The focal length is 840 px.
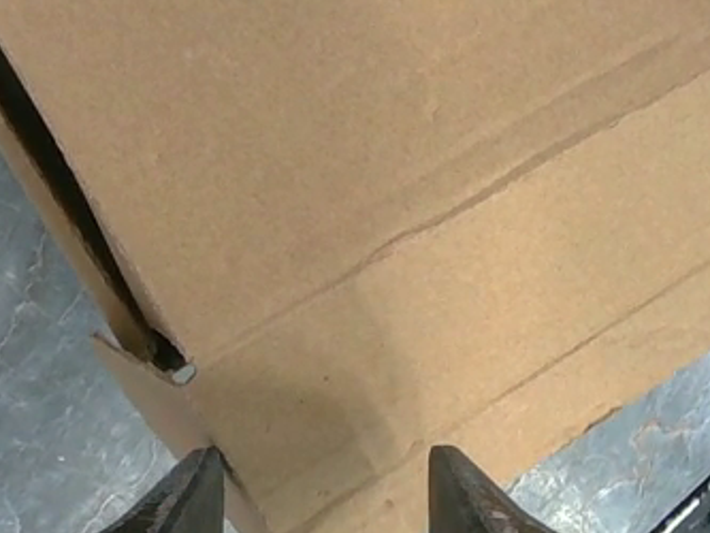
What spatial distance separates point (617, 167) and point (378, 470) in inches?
2.87

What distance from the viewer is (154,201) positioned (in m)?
0.138

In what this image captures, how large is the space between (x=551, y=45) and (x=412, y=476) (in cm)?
8.4

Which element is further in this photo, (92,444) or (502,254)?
(92,444)

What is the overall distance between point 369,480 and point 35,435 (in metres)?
0.123

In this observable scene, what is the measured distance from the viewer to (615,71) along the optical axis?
16.1cm

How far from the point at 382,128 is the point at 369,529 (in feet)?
0.244

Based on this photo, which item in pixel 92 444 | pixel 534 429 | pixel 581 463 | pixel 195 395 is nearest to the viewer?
pixel 195 395

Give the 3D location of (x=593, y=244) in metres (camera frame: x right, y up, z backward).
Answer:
(0.046, 0.004, -0.162)

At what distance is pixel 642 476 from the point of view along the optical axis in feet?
1.037

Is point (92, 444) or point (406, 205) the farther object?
point (92, 444)

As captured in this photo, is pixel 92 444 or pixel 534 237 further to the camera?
pixel 92 444

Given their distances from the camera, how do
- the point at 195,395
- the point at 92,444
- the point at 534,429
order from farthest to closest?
the point at 92,444 > the point at 534,429 > the point at 195,395

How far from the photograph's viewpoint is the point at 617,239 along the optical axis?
0.164 m

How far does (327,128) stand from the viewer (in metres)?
0.146

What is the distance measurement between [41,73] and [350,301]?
0.206ft

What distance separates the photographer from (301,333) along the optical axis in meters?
0.144

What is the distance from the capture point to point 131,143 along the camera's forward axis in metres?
0.137

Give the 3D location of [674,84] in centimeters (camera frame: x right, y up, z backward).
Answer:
(6.1, 3.4, -16.4)

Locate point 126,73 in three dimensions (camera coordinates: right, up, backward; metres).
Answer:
(-0.037, 0.031, -0.138)

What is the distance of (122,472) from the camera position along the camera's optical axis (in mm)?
242

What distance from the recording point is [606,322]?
0.548 ft

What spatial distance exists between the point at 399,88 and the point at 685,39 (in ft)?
0.193
